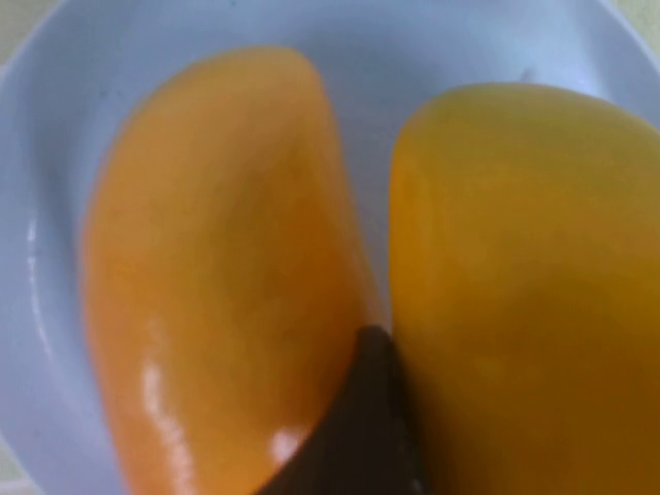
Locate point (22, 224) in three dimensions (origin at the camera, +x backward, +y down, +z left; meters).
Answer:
(-0.184, -0.011, 0.089)

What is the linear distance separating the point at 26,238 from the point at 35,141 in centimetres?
2.8

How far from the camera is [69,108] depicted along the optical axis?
0.181 meters

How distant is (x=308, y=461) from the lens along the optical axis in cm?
6.9

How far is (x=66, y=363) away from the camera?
0.194 m

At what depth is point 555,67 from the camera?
17.0 cm

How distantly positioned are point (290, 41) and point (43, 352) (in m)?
0.118

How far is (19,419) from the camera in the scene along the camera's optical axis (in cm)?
18.5

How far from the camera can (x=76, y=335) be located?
19.4 cm

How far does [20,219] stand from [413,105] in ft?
0.388

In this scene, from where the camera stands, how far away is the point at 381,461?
2.67 inches

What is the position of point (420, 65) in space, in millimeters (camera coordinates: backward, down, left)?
(-177, -55, -26)

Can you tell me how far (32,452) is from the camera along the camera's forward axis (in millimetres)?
186

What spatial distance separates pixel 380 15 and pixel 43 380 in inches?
5.73

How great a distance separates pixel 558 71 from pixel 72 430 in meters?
0.175

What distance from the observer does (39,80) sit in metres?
0.175

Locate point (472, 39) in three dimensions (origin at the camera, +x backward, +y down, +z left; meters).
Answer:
(-0.174, -0.061, -0.040)

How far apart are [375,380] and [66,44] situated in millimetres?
135
